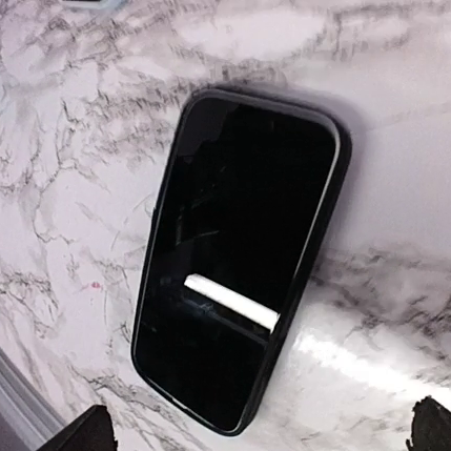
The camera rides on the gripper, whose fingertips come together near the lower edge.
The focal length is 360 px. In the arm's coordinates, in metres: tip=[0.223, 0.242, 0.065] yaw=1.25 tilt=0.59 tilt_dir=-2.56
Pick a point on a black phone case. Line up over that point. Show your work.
Black phone case: pixel (233, 94)
Going straight down, the gripper lands at: (325, 359)
Gap right in the picture ≈ -0.034 m
Gap up in the picture ≈ 0.108 m
Picture right, in the arm's axes = (cos(yaw), sin(yaw)) = (cos(1.25), sin(1.25)) = (0.315, 0.949)
Picture up, in the arm's axes = (-sin(yaw), cos(yaw)) = (-0.949, 0.315)
Move = gap right · picture right + gap up · picture up = -0.034 · (0.315, 0.949) + 0.108 · (-0.949, 0.315) = (-0.113, 0.002) m
Target = tip + move = (0.223, 0.242) + (-0.113, 0.002) = (0.110, 0.244) m
Distance to move = √((-0.113)² + 0.002²) = 0.113 m
Already lined up (within 0.02 m)? 0.113 ≥ 0.02, so no
